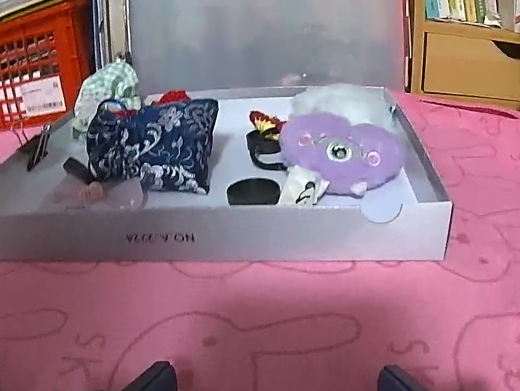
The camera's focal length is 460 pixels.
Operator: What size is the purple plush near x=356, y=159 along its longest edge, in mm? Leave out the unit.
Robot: 80
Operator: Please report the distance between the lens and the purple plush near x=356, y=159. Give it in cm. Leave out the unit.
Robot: 27.4
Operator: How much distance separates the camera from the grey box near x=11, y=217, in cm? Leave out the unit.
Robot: 23.0
